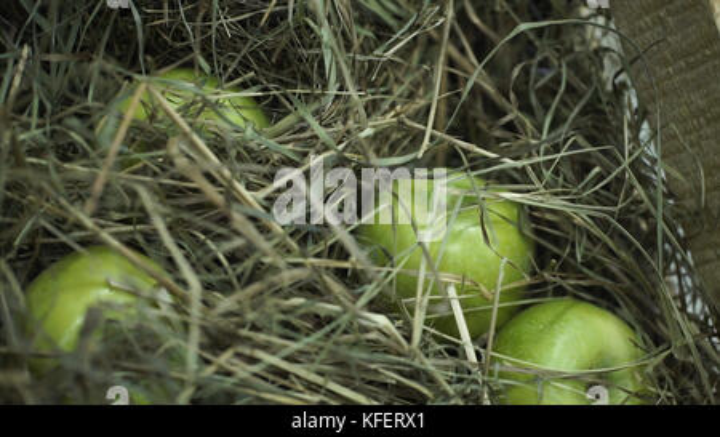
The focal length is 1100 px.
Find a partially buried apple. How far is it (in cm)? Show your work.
Position in the image: (460, 253)
Endpoints: (362, 224), (527, 274)
Span in the image = sqrt((527 - 362)^2 + (274 - 224)^2) = 172 px
True span ≈ 7.6 cm
Depth = focal length * true span / span in the image = 1100 * 7.6 / 172 = 48.6 cm
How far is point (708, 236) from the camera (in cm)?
48.8
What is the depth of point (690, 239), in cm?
49.8
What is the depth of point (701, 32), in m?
0.467
